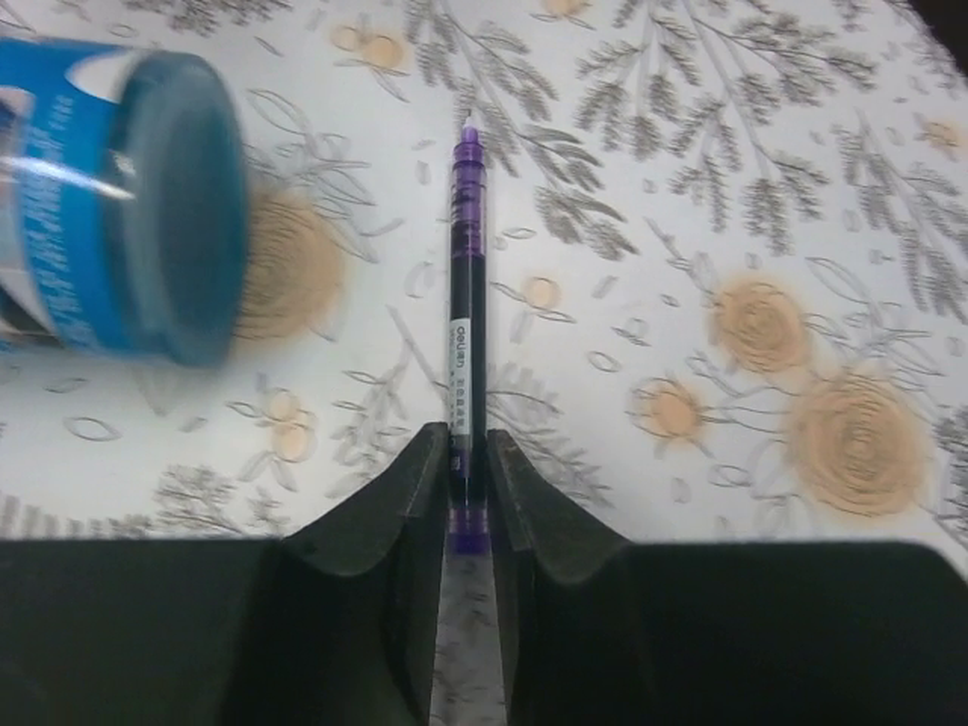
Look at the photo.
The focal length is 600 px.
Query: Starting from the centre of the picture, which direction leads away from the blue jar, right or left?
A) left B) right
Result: B
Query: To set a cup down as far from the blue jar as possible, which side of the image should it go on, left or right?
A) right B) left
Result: A
